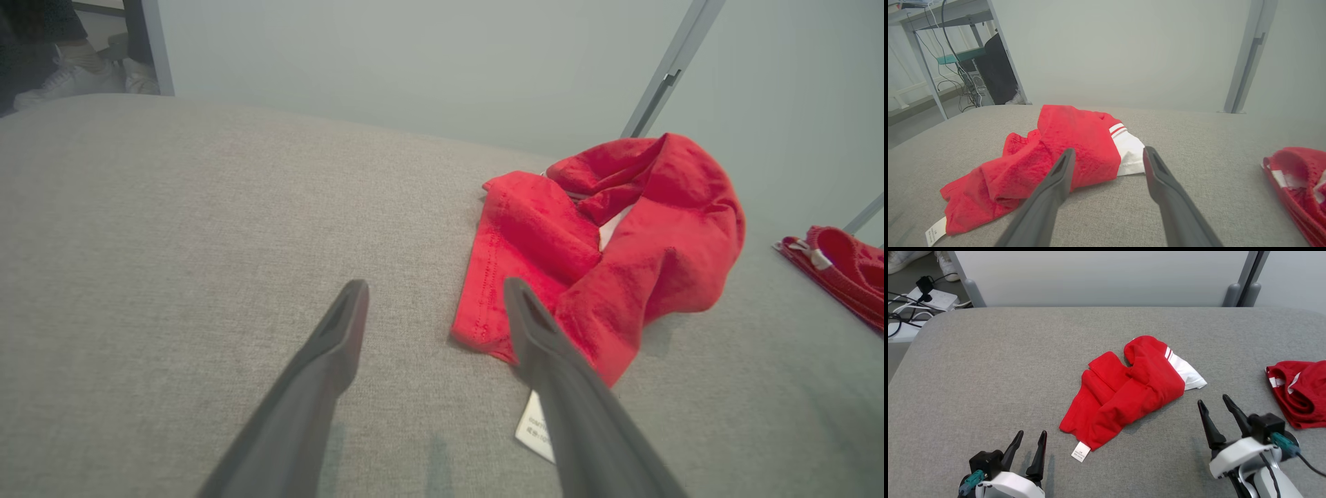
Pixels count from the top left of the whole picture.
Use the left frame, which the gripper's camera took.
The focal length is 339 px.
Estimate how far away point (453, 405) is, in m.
0.163
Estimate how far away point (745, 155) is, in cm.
81.6
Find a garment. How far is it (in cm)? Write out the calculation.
Pixel: (621, 242)
Edge pixels: (478, 223), (725, 279)
Span in the image = √((725 − 478)² + (279 − 223)²) = 253 px
True span ≈ 15.7 cm
Distance = focal length × true span / span in the image = 339 × 15.7 / 253 = 21.0 cm
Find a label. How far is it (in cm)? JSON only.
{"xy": [534, 429], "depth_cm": 16.4}
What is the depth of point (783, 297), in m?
0.313
